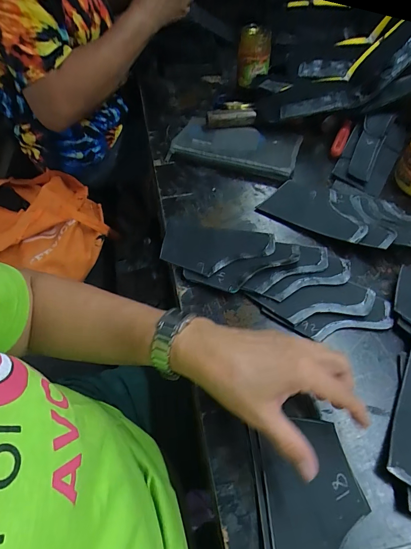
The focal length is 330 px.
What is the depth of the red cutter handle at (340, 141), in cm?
55.9
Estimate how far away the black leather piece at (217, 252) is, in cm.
43.1
